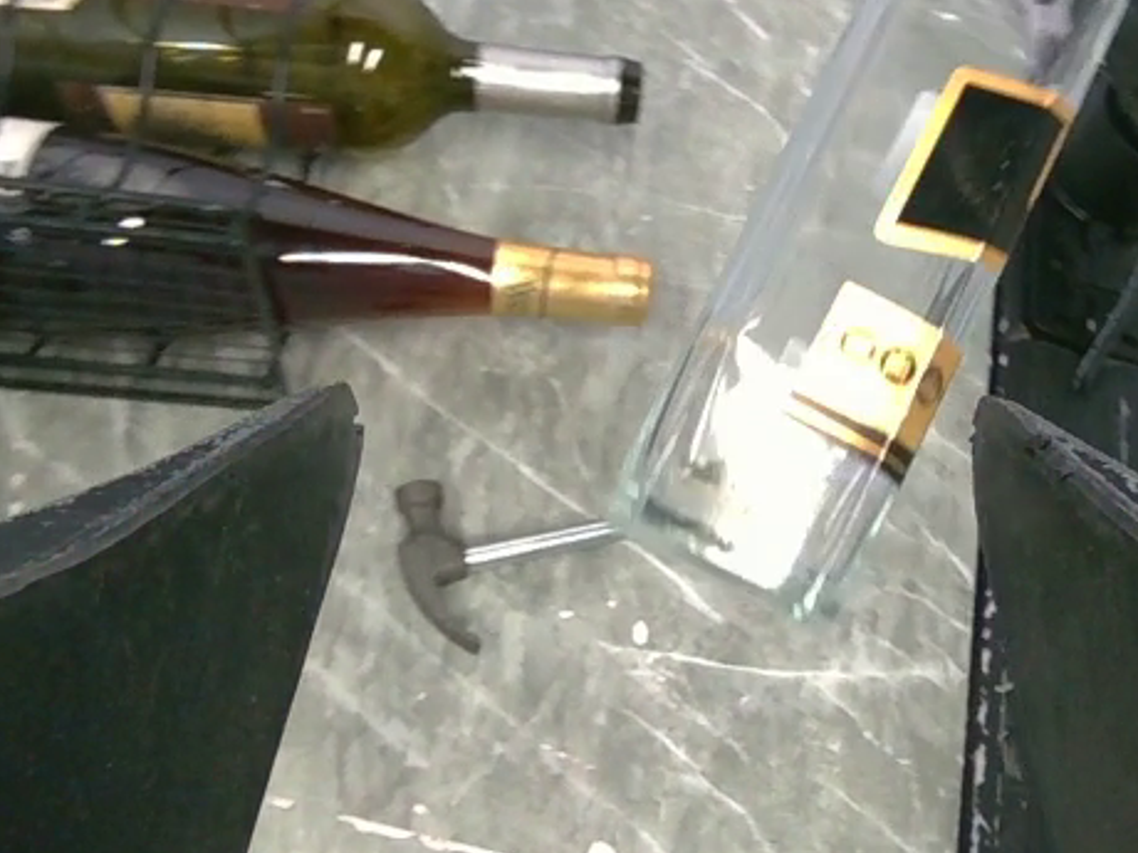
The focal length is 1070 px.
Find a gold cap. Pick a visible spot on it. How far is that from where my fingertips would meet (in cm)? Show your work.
Where the fingertips would meet: at (661, 419), depth ≈ 14.9 cm
Gold cap: at (557, 285), depth ≈ 41.2 cm
Ahead = object depth - fingertip depth = 41.2 - 14.9 = 26.3 cm
Right of the fingertips ≈ -5.0 cm
Down from the fingertips ≈ -2.1 cm
Total distance = √(ahead² + right² + down²) = √(26.3² + (-5.0)² + (-2.1)²) = 26.9 cm
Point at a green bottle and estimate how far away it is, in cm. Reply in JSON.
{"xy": [389, 75], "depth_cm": 42.4}
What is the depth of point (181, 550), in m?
0.099
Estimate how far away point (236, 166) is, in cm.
39.1
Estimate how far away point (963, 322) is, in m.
0.264
